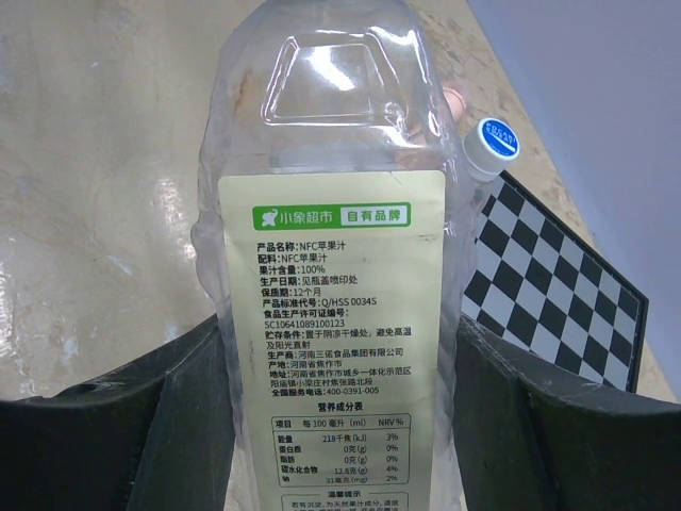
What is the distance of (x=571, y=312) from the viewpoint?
0.491 metres

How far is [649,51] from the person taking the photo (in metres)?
0.517

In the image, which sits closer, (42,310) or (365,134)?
(365,134)

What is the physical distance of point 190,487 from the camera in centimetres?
9.0

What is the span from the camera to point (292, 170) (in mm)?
92

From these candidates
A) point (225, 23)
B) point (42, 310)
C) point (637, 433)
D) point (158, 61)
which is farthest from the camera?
point (225, 23)

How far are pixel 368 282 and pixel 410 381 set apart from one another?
2.9 cm

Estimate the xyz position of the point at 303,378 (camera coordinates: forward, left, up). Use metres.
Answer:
(0.104, 0.011, -0.029)

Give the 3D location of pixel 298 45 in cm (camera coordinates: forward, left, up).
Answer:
(9.7, 1.2, 5.1)

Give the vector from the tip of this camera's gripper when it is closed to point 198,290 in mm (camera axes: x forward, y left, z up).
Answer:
(195, 123, -5)

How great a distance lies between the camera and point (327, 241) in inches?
3.69

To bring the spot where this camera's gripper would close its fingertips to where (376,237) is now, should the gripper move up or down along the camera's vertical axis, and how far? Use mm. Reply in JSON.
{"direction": "up", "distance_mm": 23}

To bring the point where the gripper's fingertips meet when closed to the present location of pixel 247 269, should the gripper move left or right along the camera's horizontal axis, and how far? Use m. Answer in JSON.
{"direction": "left", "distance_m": 0.022}

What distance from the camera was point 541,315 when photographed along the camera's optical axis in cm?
46.8

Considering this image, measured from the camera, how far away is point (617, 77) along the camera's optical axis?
0.552 metres

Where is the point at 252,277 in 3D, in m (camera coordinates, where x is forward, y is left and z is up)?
(0.096, 0.022, -0.003)

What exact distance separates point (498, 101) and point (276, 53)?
597 millimetres

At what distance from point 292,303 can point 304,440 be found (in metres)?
0.039

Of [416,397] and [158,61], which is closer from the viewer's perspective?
[416,397]

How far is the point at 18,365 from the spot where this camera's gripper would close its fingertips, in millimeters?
261

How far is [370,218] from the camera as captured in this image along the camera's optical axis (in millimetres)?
93

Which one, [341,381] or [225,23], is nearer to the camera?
[341,381]

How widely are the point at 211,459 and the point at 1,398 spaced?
0.846ft

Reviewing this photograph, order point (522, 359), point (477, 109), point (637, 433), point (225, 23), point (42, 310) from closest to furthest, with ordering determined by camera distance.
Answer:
point (637, 433) → point (522, 359) → point (42, 310) → point (225, 23) → point (477, 109)

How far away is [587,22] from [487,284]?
411 mm

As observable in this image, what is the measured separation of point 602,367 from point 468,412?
18.28 inches

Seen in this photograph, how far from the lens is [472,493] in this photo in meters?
0.105
